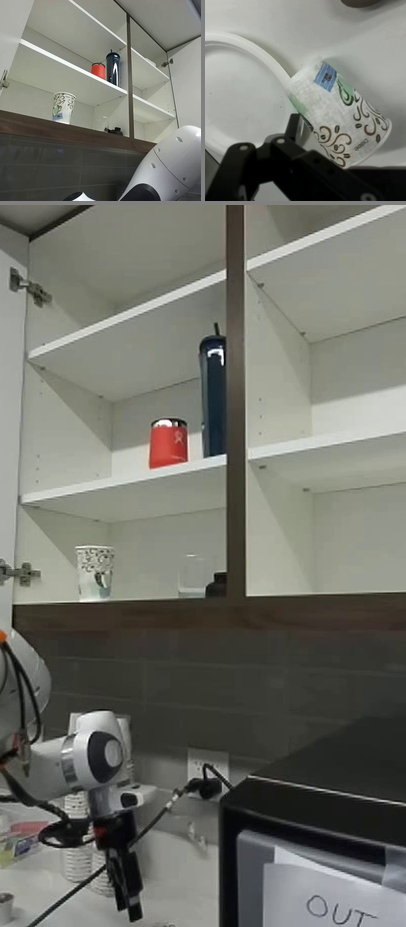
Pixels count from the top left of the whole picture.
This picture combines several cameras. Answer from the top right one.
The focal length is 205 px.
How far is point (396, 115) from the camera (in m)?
0.271
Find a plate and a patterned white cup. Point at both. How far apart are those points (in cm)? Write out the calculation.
Plate: pixel (231, 92), depth ≈ 32.4 cm
Patterned white cup: pixel (337, 111), depth ≈ 20.8 cm
Gap in the image plane ≈ 15.8 cm
Depth gap = 32.4 - 20.8 = 11.6 cm
Straight-line distance = sqrt(gap in the image plane^2 + depth gap^2) = sqrt(15.8^2 + 11.6^2) = 19.6 cm
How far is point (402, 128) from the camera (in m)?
0.279
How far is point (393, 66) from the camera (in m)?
0.242
